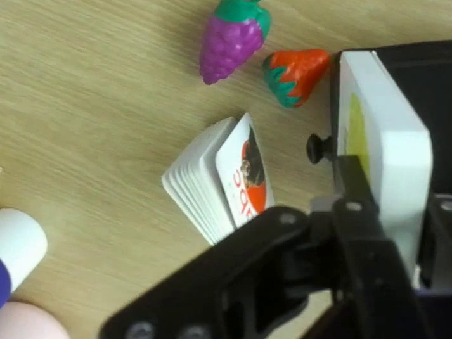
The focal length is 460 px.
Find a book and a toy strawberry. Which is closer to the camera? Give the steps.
Book: at (390, 111), depth ~ 14.8 cm
Toy strawberry: at (298, 73), depth ~ 33.9 cm
Comparison: 14.8 < 33.9
Answer: book
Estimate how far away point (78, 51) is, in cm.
39.4
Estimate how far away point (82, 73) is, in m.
0.401
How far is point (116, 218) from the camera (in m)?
0.451
